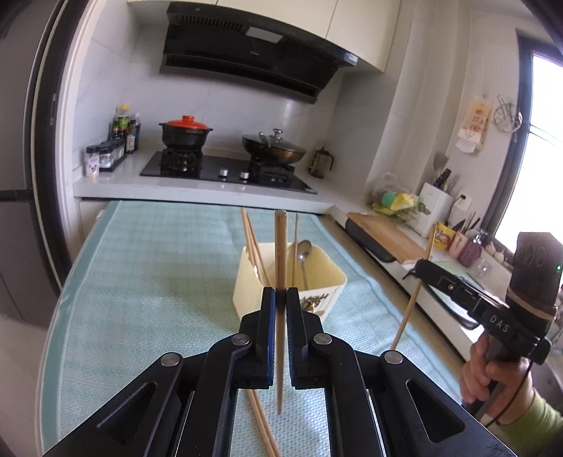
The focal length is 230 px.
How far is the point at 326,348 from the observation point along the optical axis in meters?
0.074

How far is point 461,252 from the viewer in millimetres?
816

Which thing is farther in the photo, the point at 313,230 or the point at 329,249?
the point at 313,230

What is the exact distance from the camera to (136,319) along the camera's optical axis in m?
0.314

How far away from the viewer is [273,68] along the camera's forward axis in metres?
0.959

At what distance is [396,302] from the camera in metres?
0.558

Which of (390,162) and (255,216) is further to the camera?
(390,162)

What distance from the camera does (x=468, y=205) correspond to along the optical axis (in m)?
0.839

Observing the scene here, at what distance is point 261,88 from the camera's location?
41.51 inches

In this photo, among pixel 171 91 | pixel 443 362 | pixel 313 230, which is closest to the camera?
pixel 443 362

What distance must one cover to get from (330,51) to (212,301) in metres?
1.091

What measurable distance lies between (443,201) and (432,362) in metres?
0.793

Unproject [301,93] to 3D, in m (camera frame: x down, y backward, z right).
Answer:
(-0.762, -1.124, 0.115)

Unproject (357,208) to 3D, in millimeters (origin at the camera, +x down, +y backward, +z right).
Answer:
(-95, -1015, 349)

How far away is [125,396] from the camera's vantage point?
4.3cm

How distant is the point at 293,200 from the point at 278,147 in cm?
25.0

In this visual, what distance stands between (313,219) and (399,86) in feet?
2.668

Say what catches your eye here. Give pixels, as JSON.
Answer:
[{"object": "window", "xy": [550, 146]}]
